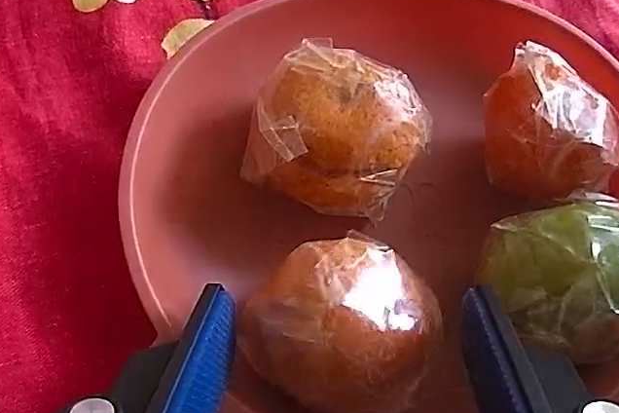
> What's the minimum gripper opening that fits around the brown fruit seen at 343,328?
~3.9 centimetres
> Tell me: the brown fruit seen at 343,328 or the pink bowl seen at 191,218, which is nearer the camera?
The brown fruit
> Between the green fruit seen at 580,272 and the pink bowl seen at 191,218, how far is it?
~9.3 centimetres
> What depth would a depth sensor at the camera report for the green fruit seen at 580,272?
~12.8 centimetres
